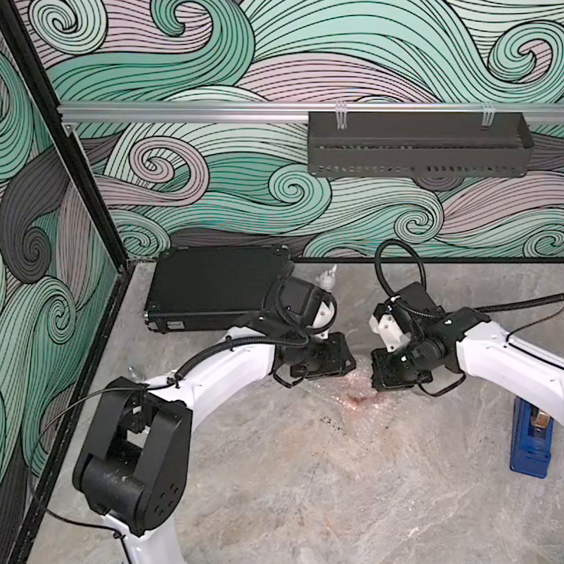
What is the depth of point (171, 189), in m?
1.128
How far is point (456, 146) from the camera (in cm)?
96.8
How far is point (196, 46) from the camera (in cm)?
89.8
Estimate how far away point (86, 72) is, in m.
0.928
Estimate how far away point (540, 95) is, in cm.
96.7
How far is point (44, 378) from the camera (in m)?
0.968
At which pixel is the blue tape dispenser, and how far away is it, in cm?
(530, 452), 85.8 cm
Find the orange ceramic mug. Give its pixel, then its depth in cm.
(354, 398), 88.2 cm
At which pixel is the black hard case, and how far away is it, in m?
(198, 279), 1.134 m
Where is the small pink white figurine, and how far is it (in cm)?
(326, 280), 109.8 cm
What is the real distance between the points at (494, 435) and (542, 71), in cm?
67.3
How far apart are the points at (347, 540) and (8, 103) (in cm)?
92.5
